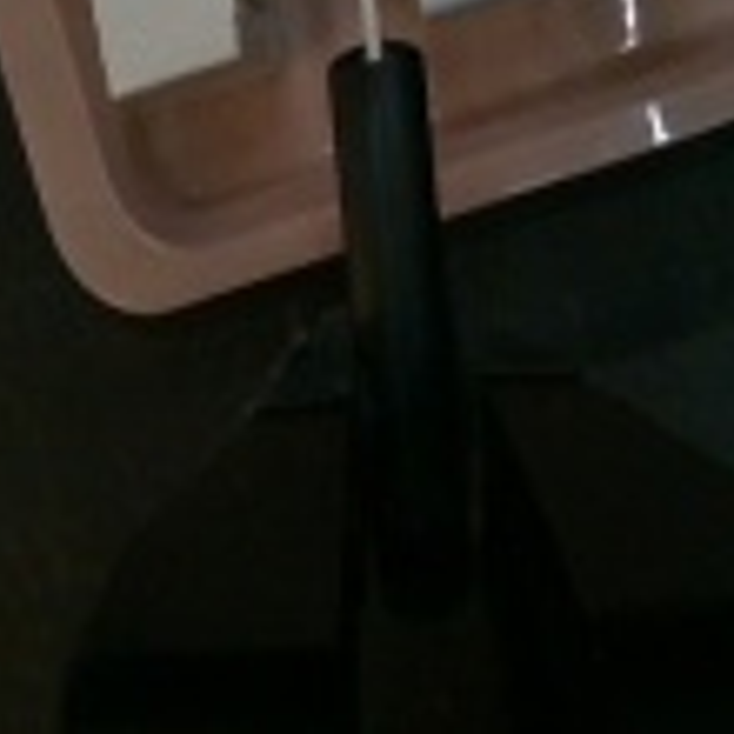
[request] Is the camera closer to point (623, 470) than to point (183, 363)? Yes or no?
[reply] yes
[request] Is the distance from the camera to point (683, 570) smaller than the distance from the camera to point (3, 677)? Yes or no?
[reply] yes
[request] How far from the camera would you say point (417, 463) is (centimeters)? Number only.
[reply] 11.7
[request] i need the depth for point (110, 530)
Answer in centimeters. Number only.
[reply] 19.5
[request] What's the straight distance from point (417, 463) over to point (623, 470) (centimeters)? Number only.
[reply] 2.6
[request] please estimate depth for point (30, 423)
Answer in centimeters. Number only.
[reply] 19.4
